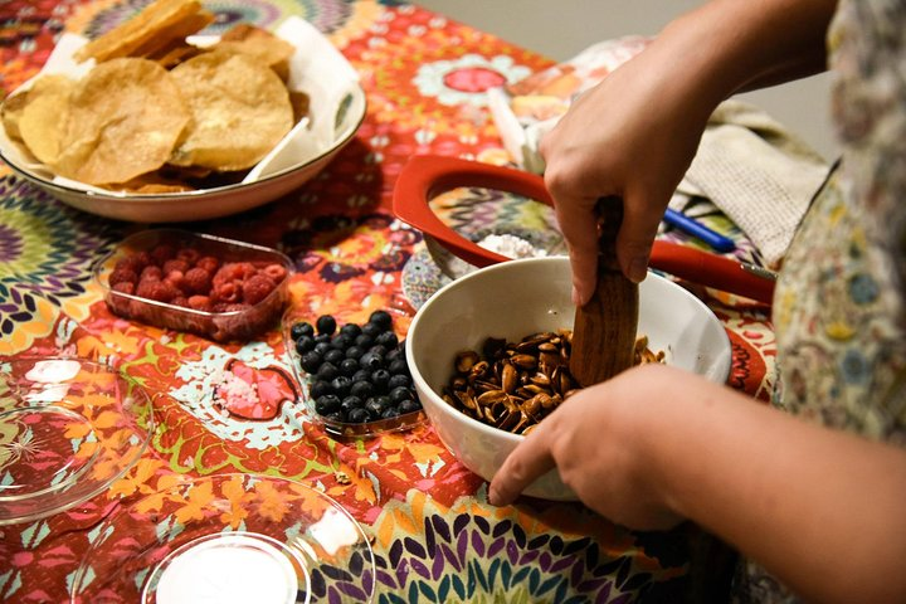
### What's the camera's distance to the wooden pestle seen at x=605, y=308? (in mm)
About 745mm from the camera.

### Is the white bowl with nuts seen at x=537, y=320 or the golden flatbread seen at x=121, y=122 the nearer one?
The white bowl with nuts, by the look of it.

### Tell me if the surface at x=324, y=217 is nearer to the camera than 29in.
no

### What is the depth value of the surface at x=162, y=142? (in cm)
Depth: 96.0cm.

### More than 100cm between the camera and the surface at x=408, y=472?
no

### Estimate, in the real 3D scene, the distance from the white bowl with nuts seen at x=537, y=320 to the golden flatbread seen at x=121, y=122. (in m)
Roughly 0.377m in a straight line.

